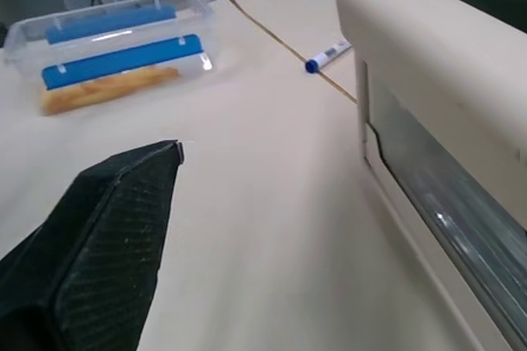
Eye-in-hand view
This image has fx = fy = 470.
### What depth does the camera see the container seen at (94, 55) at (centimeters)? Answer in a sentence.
From where the picture was taken, the container seen at (94, 55) is about 43.7 cm away.

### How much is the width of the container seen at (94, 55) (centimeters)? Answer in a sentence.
To fit around the container seen at (94, 55), the fingers should spread 17.7 cm.

